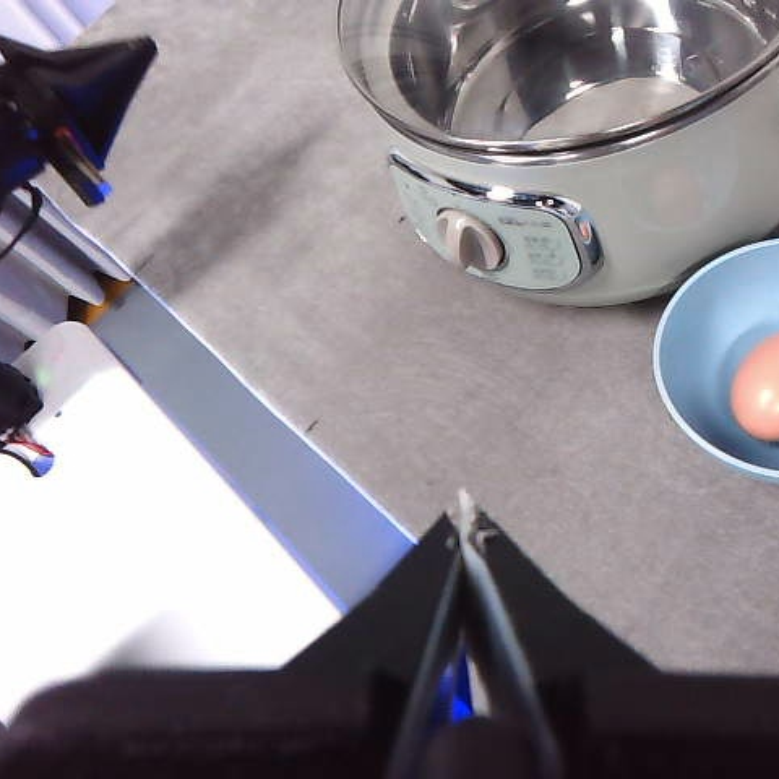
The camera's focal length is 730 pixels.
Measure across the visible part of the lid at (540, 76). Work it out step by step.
True size ≈ 19.5 cm
Endpoints: (349, 76), (748, 76)
Size in pixels = 748 − 349 = 399 px
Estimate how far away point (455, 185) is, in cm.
34.4
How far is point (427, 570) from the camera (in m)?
0.103
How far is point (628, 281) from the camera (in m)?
0.376
